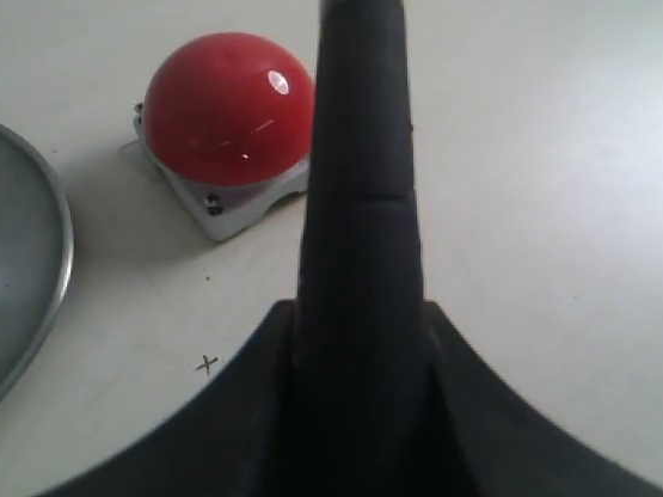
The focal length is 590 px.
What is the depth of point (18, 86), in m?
0.357
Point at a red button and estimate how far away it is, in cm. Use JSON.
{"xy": [227, 106], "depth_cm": 28.2}
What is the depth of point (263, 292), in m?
0.303
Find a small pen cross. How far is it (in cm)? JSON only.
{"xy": [207, 366], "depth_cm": 27.9}
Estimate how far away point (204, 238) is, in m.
0.316
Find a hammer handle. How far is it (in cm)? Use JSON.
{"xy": [358, 185], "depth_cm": 9.1}
